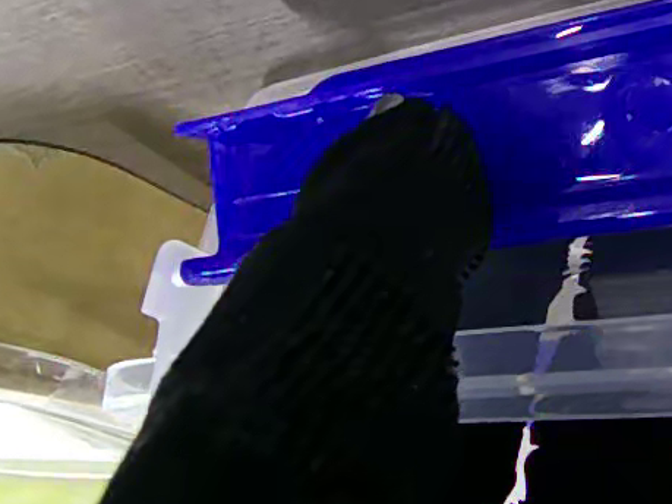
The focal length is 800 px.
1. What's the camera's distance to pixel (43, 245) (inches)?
7.8
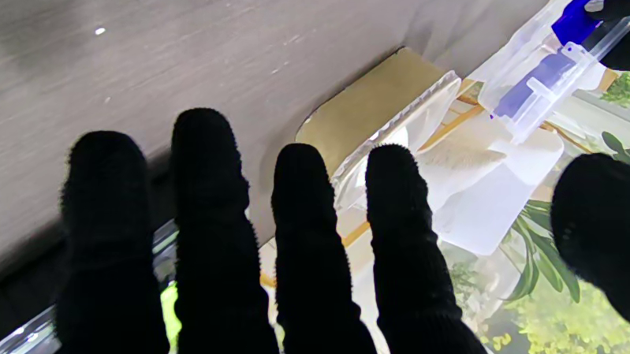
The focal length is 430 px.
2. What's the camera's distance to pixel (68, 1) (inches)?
5.1
